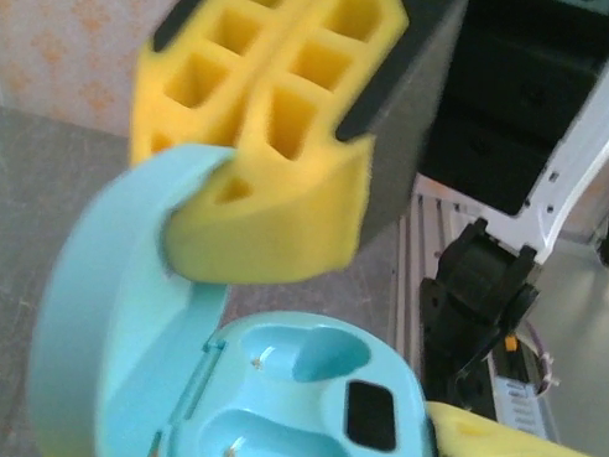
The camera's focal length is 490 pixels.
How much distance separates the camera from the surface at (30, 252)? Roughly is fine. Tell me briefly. Somewhere near 52 centimeters.
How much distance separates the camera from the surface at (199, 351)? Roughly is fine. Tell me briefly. Somewhere near 9 centimeters.
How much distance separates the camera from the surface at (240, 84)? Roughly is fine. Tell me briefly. Somewhere near 9 centimeters.
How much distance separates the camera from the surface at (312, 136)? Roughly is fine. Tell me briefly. Somewhere near 8 centimeters.
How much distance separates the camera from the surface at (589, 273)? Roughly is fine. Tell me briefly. Somewhere near 70 centimeters.
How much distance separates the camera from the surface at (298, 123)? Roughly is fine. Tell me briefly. Somewhere near 9 centimeters.
